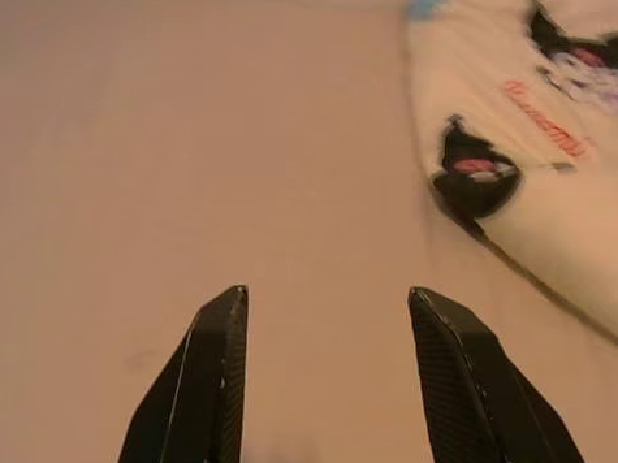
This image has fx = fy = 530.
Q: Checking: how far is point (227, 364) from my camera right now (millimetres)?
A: Around 82 mm.
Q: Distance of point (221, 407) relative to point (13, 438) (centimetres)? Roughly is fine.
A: Around 42 cm.
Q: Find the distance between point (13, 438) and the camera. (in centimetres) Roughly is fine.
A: Around 40 cm.
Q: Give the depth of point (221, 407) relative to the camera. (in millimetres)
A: Around 74 mm.
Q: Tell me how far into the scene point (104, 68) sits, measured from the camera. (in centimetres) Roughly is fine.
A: Around 77 cm.
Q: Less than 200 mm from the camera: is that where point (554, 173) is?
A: No.
